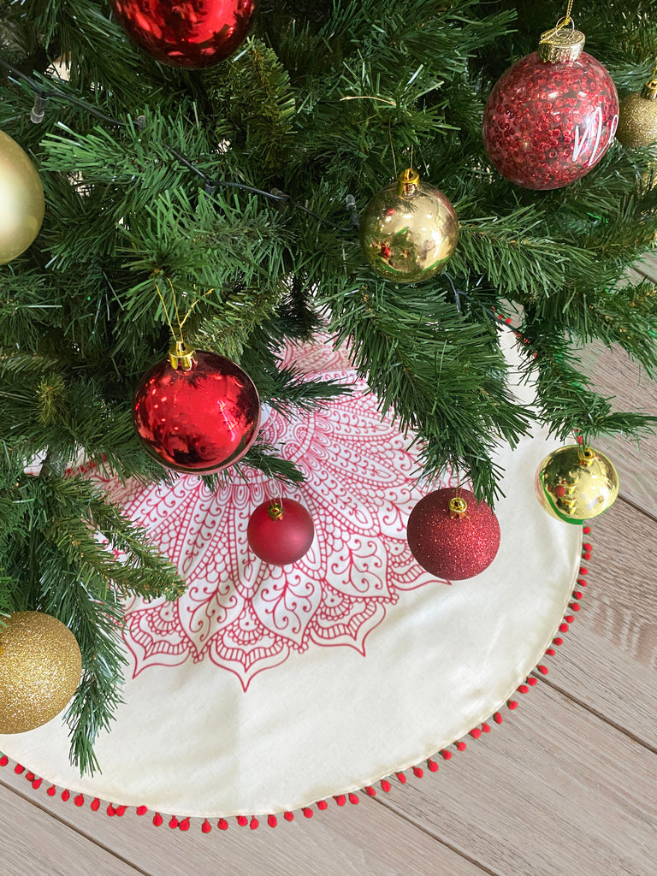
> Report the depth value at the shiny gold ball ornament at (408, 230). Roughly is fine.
As far as I can tell, the shiny gold ball ornament at (408, 230) is 21 inches from the camera.
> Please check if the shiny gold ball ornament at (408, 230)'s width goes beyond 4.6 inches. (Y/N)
N.
